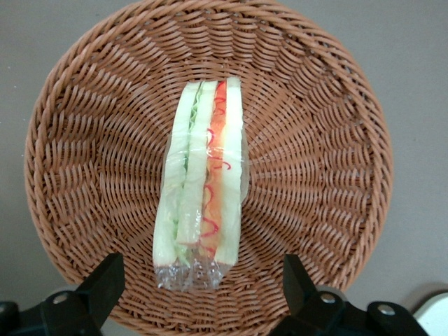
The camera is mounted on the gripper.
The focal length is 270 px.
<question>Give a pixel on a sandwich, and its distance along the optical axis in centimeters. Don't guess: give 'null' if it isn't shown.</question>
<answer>(x=201, y=183), 16 centimeters</answer>
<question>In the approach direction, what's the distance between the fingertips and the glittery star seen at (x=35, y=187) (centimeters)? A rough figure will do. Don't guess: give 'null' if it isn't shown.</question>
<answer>null</answer>
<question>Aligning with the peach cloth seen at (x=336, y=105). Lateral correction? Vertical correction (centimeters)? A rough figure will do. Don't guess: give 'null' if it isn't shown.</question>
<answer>null</answer>
